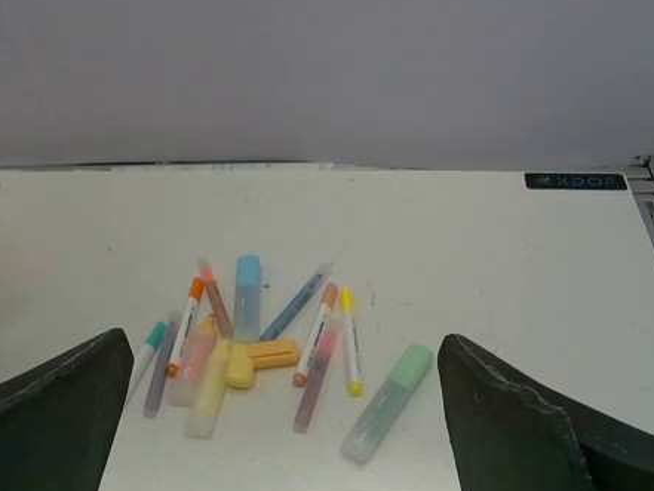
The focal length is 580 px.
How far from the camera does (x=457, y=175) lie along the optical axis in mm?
719

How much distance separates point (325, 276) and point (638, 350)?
11.54 inches

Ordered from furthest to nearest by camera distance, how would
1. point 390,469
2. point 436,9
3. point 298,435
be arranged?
point 436,9, point 298,435, point 390,469

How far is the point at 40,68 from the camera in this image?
0.77m

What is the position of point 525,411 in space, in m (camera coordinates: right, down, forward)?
(0.032, 0.027, 0.093)

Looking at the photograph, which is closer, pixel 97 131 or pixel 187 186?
pixel 187 186

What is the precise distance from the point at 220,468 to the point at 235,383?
0.244ft

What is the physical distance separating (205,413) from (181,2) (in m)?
0.48

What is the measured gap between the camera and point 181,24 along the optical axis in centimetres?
70.5

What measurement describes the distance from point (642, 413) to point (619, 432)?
43.1 cm

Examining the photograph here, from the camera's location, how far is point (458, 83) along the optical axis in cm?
70.3

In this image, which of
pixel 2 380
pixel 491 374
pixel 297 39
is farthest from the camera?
pixel 297 39

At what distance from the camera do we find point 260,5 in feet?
2.22

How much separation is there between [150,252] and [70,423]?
1.867 ft

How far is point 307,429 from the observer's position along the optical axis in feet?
1.53

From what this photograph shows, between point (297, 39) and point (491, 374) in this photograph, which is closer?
point (491, 374)

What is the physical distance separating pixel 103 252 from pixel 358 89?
1.191 feet

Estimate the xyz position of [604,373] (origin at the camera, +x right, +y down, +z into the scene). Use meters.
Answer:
(0.231, 0.107, 0.483)

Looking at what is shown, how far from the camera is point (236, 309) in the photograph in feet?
1.87

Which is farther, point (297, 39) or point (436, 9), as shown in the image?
point (297, 39)

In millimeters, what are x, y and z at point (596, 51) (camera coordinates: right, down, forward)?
(294, -211, 655)

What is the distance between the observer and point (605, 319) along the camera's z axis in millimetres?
527

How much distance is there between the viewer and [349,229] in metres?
0.66
